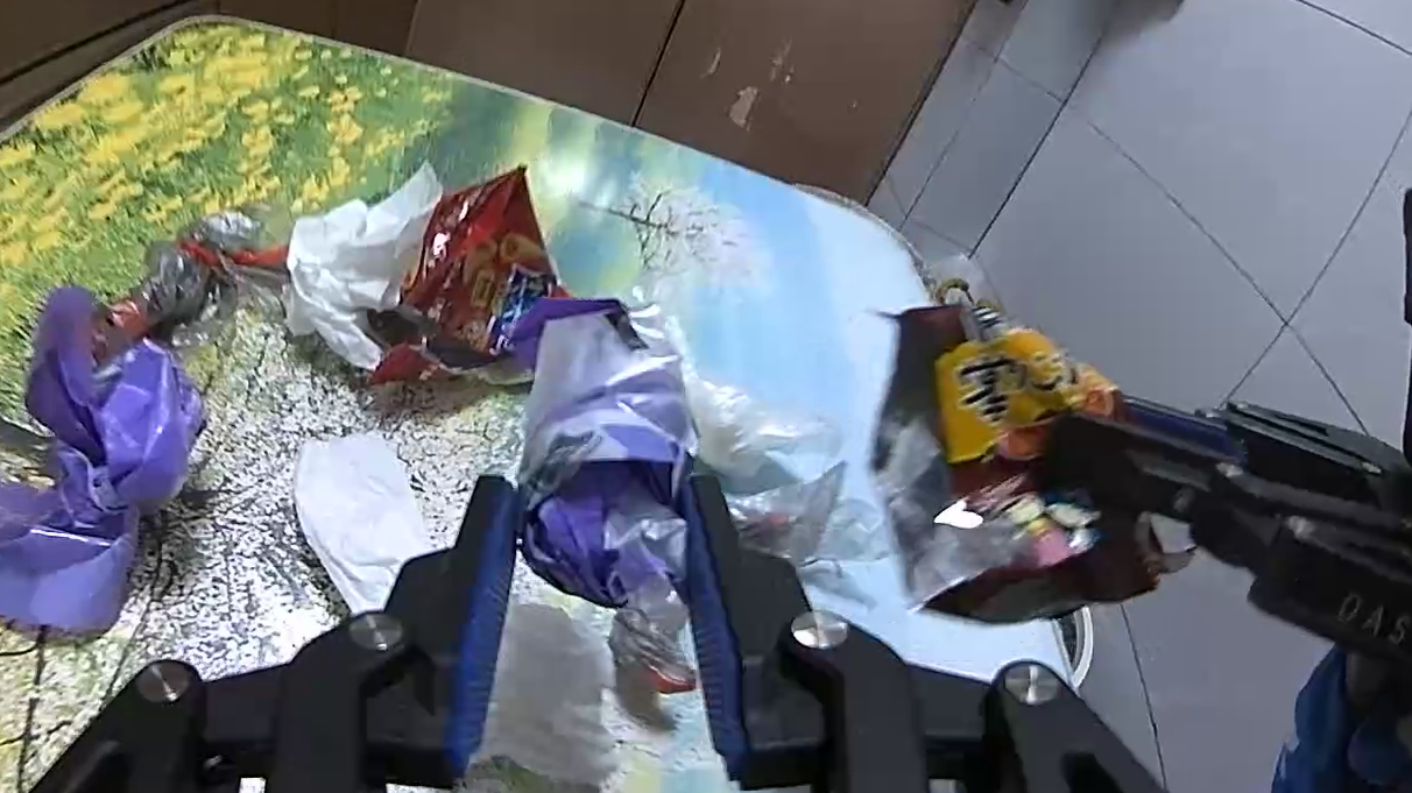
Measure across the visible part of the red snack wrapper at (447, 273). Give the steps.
Real size ≈ 5.9 cm
Opposite edges: (429, 217), (479, 369)
Apparent size = sqrt((479 - 429)^2 + (369 - 217)^2) = 160 px
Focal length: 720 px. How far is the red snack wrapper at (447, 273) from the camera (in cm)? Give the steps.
Distance from the camera = focal length * real size / apparent size = 720 * 5.9 / 160 = 26.6 cm
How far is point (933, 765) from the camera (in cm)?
6.3
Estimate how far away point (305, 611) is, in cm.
18.1
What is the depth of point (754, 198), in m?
0.493
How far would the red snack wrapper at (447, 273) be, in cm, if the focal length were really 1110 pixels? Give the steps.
Distance from the camera = focal length * real size / apparent size = 1110 * 5.9 / 160 = 40.9 cm
